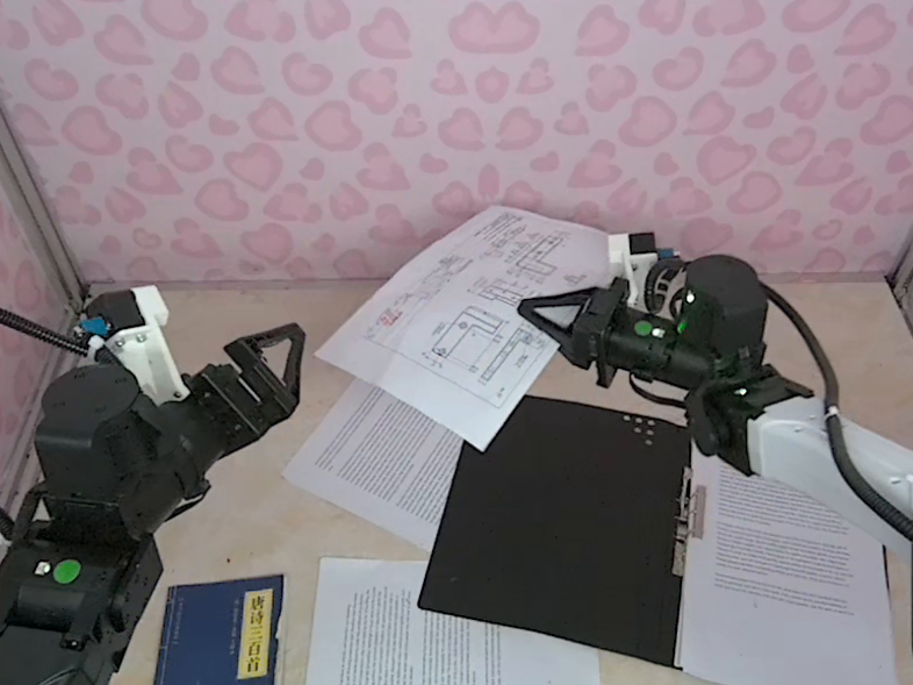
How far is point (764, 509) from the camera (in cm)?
99.9
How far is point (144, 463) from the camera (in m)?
0.551
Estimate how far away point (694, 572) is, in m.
0.945
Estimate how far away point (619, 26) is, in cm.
98.8
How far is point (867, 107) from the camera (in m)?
1.059
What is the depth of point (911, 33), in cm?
98.6
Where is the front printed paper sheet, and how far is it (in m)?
(389, 678), 0.878 m
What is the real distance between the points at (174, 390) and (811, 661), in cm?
68.4
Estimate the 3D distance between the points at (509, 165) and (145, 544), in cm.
74.1
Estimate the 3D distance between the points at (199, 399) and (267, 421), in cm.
5.1
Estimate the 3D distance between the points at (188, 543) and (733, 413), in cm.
62.3
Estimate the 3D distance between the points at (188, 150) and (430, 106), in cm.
31.2
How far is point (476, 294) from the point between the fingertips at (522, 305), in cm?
5.3
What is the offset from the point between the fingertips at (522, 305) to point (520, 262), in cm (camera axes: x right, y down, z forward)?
0.4, -4.8, 5.8
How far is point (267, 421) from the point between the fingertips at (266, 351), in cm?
9.9
